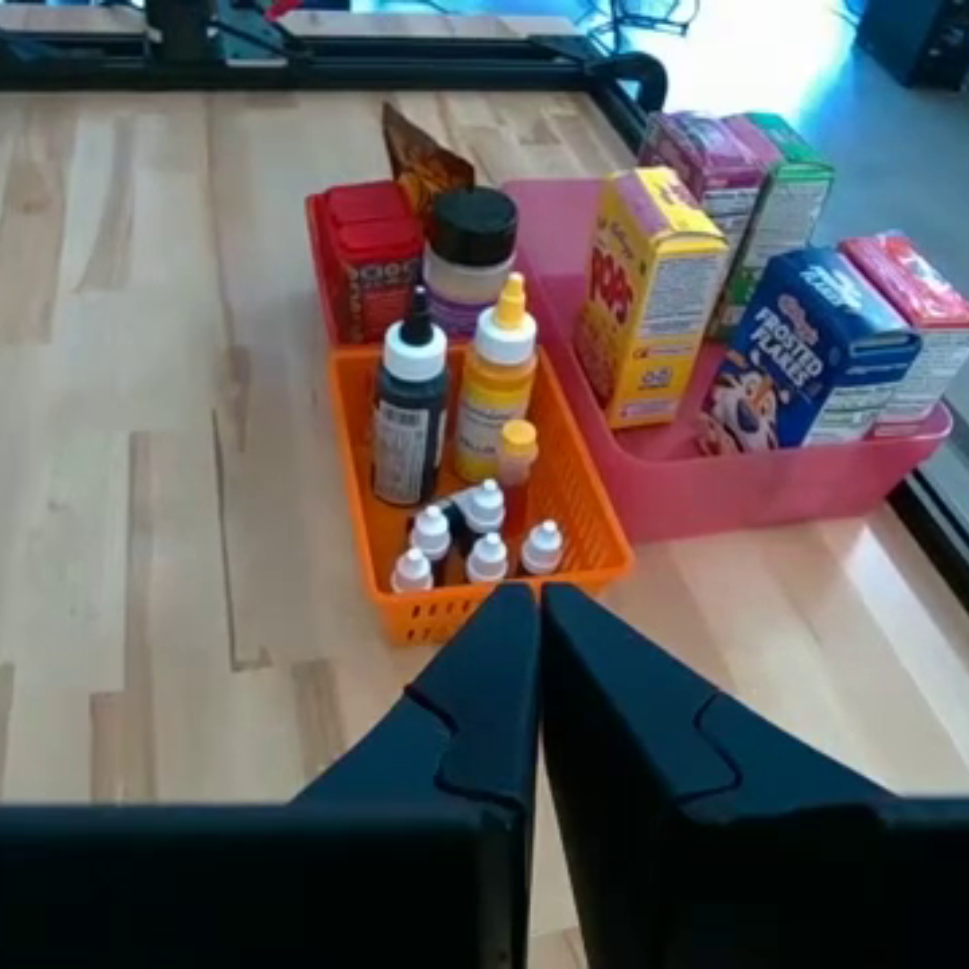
> For the pink tray at <682, 493> to reach the red carton at <946, 318>, which vertical direction in the image does it need to move?
Up
> For reaching the orange tray at <563, 493>, does the jar go up or down in the picture?
Down
> camera frame: the location of the jar at <472, 216> relative to the blue carton at <819, 345>, as left/right, up/down, forward/back distances? Answer in cm.
Left 15.7 cm, then up 7.0 cm, then forward 3.9 cm
> Based on the photo, is the blue carton at <819, 345> narrow enough to grip with fingers that open to 6 cm?
No
